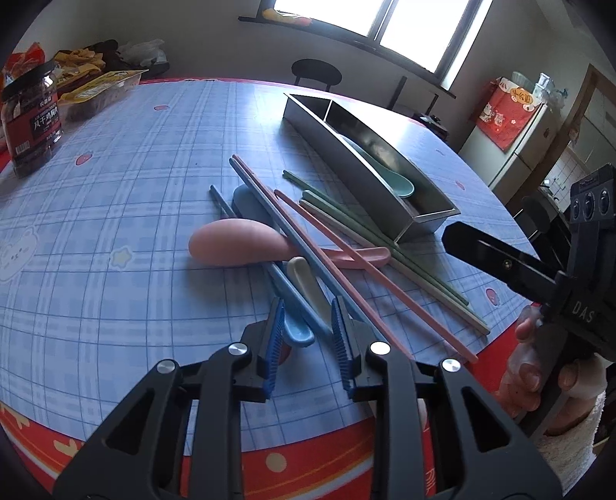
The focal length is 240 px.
Verify: the pink spoon seen at column 234, row 242 has smaller depth from the camera than the spot at pixel column 277, row 74. Answer: yes
Say whether the blue chopstick seen at column 288, row 227 sits closer to the lens than the spot at pixel column 356, row 55 does. Answer: yes
Kindly provide the distance between the blue chopstick seen at column 288, row 227 and the spot at pixel column 338, row 409. Answer: 11.9 cm
how far is it the spot at pixel column 505, row 210 to the white spoon seen at column 304, row 277 Answer: 58.7 cm
How far is the blue spoon seen at column 297, row 326 from me, looking through this camera? Answer: 12.4 cm
